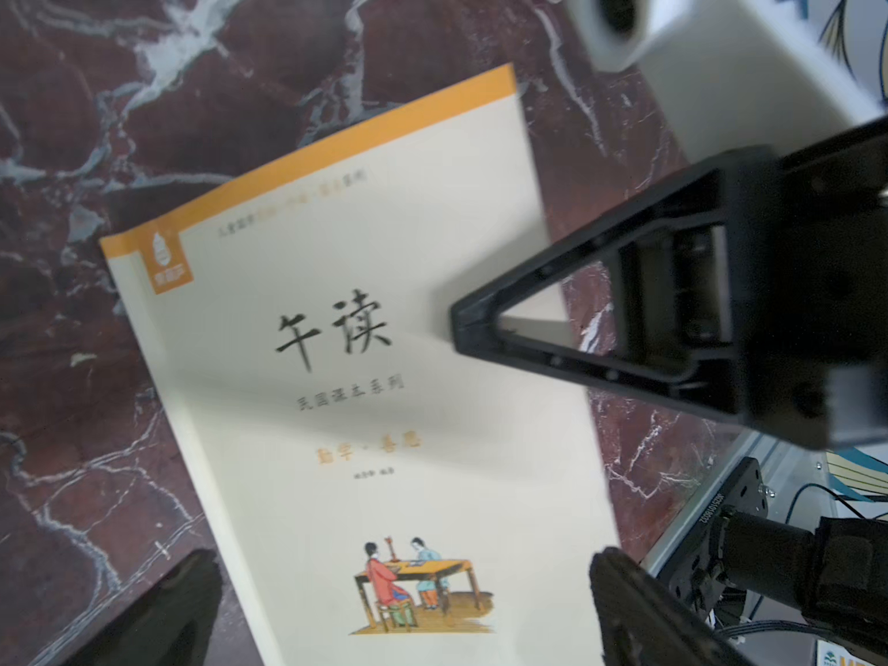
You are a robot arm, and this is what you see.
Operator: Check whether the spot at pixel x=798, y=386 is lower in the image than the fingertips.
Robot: No
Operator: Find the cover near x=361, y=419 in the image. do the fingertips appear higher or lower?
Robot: Lower
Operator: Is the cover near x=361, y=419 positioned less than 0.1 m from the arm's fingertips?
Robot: Yes
